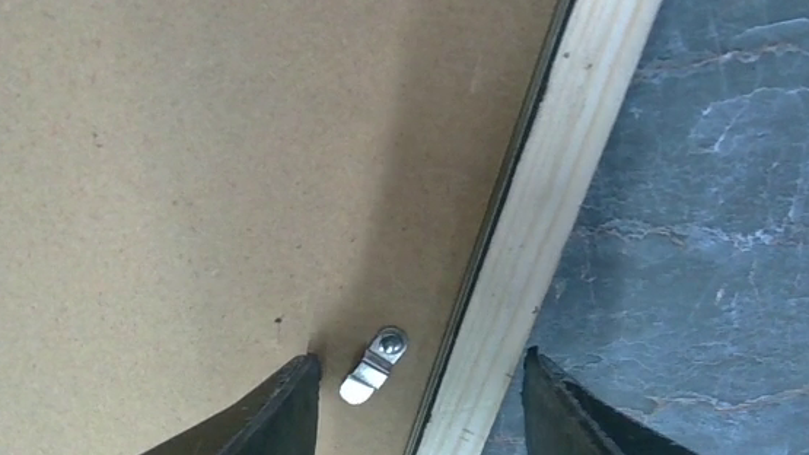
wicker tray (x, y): Can't see any wicker tray
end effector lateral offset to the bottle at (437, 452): No bottle in this image
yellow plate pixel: Not in frame
TCP lateral offset to the small metal retaining clip at (373, 365): Left 1 cm
